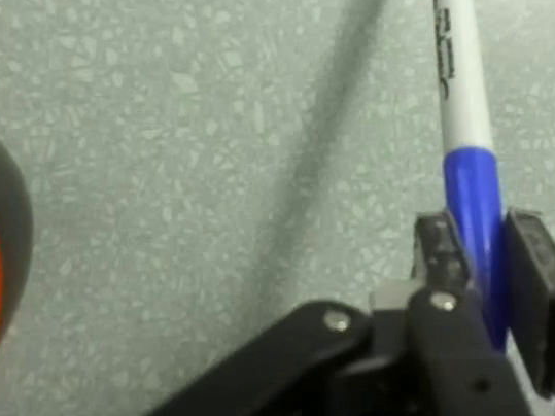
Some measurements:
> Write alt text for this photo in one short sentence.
A black robotic gripper holds a white and blue marker above a speckled grey surface.
> how about the marker near (464, 118), is it farther than 7 cm from the camera
Yes.
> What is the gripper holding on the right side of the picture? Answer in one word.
Marker
> How long would a straight line from pixel (219, 235) to the marker near (464, 118) be?
9.8 cm.
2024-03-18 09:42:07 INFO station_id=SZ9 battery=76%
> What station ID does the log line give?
SZ9
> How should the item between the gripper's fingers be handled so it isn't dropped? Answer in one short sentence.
Keep a steady, firm grip on it and move it slowly.
